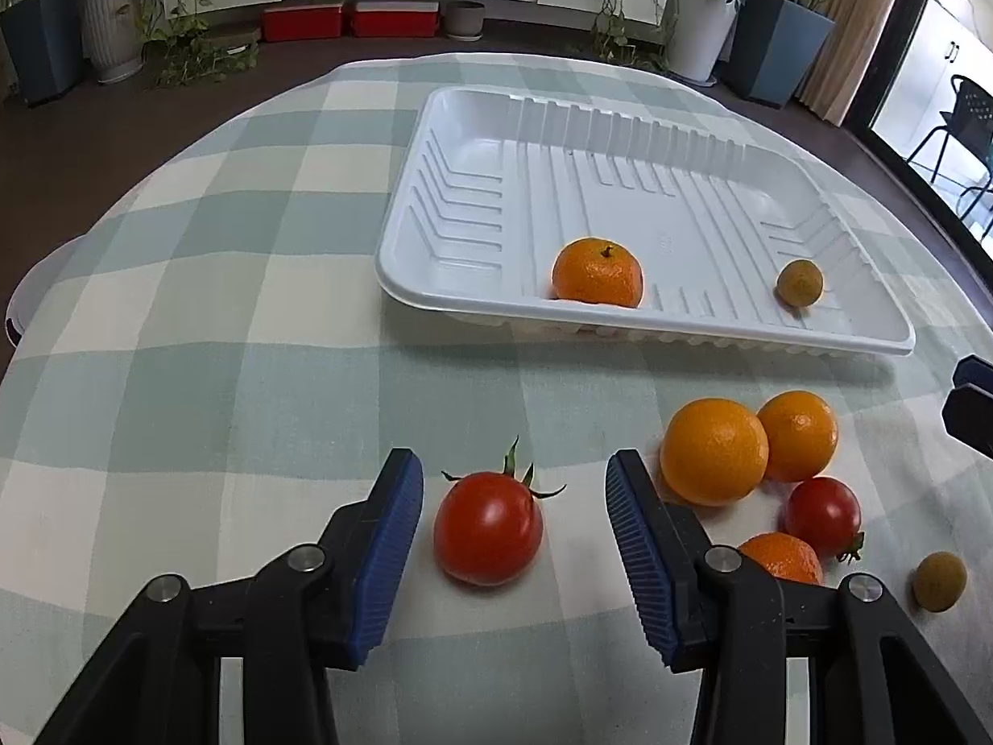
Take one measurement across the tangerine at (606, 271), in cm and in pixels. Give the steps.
Real size ≈ 3.9 cm
Endpoints: (553, 267), (642, 275)
Size in the image = sqrt((642 - 553)^2 + (275 - 267)^2) = 89 px
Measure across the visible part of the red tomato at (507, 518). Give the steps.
Real size ≈ 3.1 cm
Endpoints: (446, 494), (543, 533)
Size in the image = sqrt((543 - 446)^2 + (533 - 494)^2) = 105 px
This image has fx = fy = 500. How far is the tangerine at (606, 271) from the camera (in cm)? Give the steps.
Distance = focal length * real size / size in the image = 500 * 3.9 / 89 = 21.9 cm
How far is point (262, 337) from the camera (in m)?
0.190
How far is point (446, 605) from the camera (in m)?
0.140
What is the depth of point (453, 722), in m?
0.116
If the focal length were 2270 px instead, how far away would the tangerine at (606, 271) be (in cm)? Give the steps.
Distance = focal length * real size / size in the image = 2270 * 3.9 / 89 = 99.5 cm
